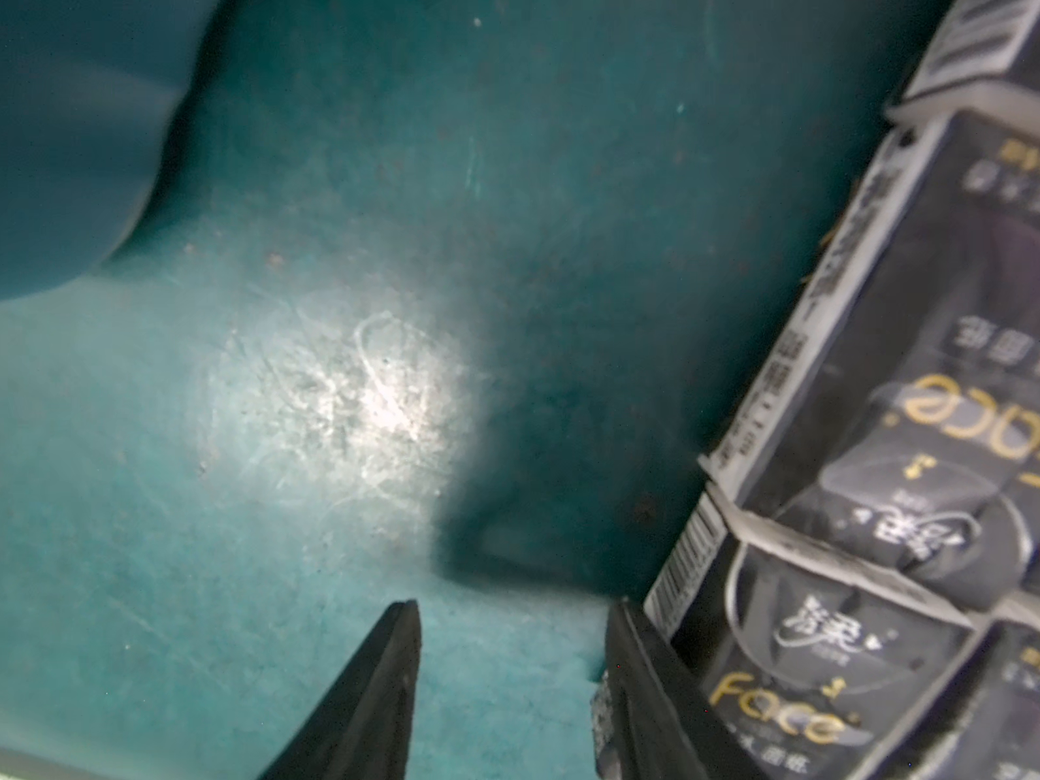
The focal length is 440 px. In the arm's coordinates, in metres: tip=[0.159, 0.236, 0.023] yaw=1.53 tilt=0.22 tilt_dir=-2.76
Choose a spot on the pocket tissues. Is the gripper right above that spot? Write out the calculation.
Pocket tissues: pixel (948, 407)
Where the gripper would land: (499, 584)
Gap right in the picture ≈ 0.069 m
Gap up in the picture ≈ 0.054 m
Picture right, in the arm's axes = (cos(yaw), sin(yaw)) = (cos(1.53), sin(1.53)) = (0.041, 0.999)
Picture up, in the arm's axes = (-sin(yaw), cos(yaw)) = (-0.999, 0.041)
Move = gap right × picture right + gap up × picture up = 0.069 × (0.041, 0.999) + 0.054 × (-0.999, 0.041) = (-0.051, 0.071) m
Goal = tip + move = (0.159, 0.236) + (-0.051, 0.071) = (0.108, 0.307) m
Distance to move = √((-0.051)² + 0.071²) = 0.087 m
Lined up (within 0.02 m)? 0.087 ≥ 0.02, so no
